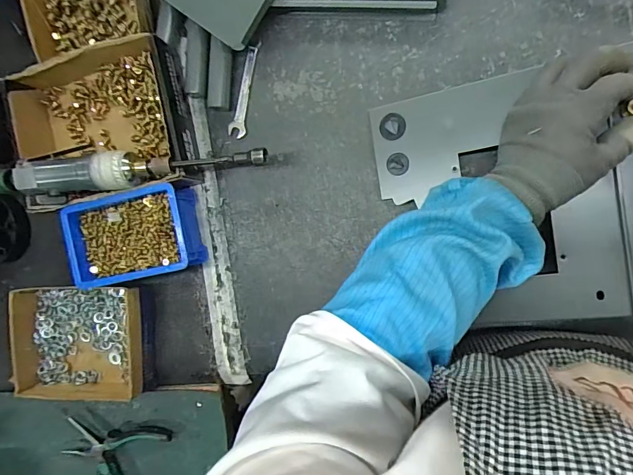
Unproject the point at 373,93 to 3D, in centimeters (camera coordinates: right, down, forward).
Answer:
(6.5, -16.3, 45.2)

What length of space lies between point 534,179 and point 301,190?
24.9 centimetres

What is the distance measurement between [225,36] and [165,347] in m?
0.37

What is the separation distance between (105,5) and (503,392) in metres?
0.61

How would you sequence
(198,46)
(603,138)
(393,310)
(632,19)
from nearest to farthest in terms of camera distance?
(393,310) → (603,138) → (632,19) → (198,46)

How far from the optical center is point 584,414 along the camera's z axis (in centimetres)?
18.2

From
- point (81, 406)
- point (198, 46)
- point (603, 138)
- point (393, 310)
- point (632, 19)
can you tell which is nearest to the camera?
point (393, 310)

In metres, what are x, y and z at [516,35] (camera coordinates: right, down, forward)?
(0.211, -0.213, 0.414)

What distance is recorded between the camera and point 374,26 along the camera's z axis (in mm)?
450

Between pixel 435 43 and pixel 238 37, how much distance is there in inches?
8.48

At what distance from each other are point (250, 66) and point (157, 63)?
0.338 ft

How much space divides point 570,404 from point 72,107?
2.009ft

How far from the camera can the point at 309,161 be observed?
1.553 ft

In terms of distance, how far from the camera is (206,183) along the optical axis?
0.51 metres

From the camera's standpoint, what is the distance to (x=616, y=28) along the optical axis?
390mm

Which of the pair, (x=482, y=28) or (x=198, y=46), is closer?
(x=482, y=28)

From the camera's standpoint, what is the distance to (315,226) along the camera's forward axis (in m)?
0.47

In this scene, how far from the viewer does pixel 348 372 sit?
0.784ft

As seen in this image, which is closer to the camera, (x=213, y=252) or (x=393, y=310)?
(x=393, y=310)

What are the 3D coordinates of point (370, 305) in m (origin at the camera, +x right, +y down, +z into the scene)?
(0.039, 0.049, 0.287)

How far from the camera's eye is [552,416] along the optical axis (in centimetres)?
18.0

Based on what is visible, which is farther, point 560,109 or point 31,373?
point 31,373

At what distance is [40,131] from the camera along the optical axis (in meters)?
0.55
